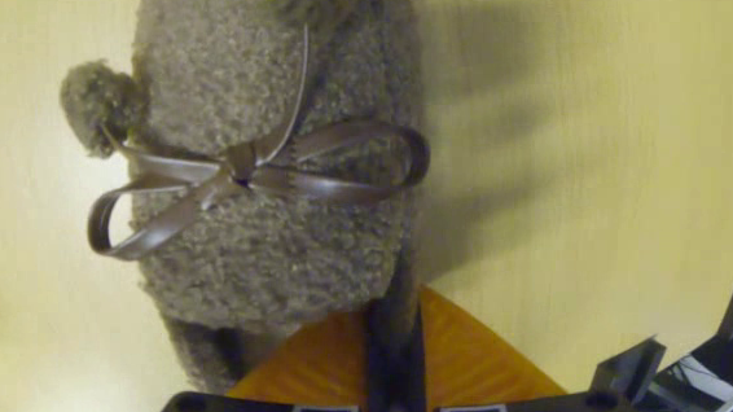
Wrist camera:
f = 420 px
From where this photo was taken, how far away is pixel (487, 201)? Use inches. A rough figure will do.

about 7 inches

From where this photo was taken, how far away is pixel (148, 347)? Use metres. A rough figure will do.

about 0.18 metres

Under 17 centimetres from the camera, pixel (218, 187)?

yes

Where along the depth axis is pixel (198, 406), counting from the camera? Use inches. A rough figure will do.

about 3 inches

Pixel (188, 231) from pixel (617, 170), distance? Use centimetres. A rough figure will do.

about 20 centimetres

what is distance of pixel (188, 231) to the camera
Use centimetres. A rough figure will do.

about 8 centimetres

